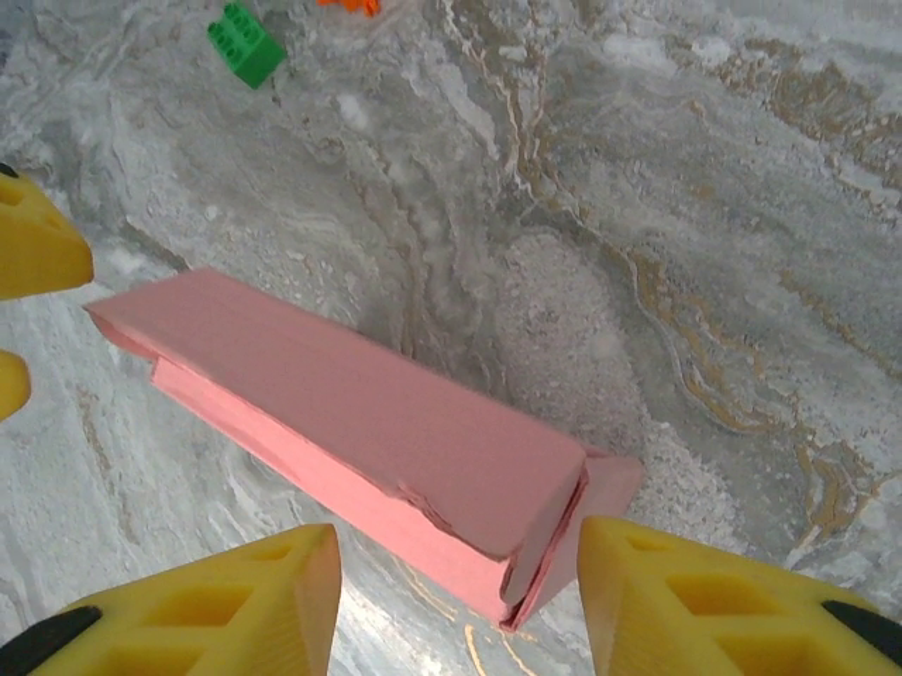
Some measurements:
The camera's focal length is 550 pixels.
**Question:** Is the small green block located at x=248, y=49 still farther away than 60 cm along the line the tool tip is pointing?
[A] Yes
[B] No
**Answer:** [B] No

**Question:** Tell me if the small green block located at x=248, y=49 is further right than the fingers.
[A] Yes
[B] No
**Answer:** [B] No

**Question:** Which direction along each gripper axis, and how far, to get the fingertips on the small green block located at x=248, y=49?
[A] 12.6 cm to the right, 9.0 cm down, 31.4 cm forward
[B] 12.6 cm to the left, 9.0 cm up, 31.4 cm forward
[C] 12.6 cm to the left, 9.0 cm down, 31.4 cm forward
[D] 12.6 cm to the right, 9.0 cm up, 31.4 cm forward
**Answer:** [B] 12.6 cm to the left, 9.0 cm up, 31.4 cm forward

